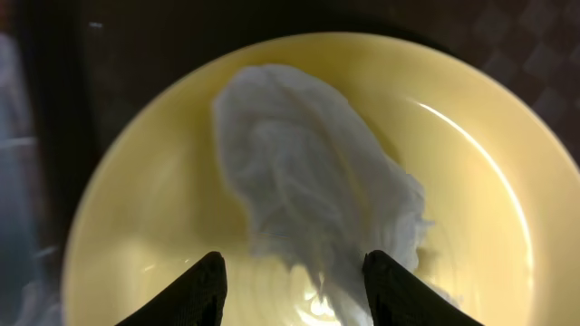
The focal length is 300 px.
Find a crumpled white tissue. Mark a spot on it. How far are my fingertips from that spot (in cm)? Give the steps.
Where the fingertips would meet: at (289, 267), depth: about 9.5 cm
Crumpled white tissue: at (308, 181), depth: about 10.0 cm
Ahead = object depth - fingertip depth = 10.0 - 9.5 = 0.5 cm
Right of the fingertips: about 0.6 cm
Down from the fingertips: about -2.8 cm
Distance = sqrt(ahead^2 + right^2 + down^2) = sqrt(0.5^2 + 0.6^2 + (-2.8)^2) = 2.9 cm
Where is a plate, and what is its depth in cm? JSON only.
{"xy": [136, 199], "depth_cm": 10.2}
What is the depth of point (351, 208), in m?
0.101
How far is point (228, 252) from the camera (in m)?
0.110
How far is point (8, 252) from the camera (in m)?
0.112
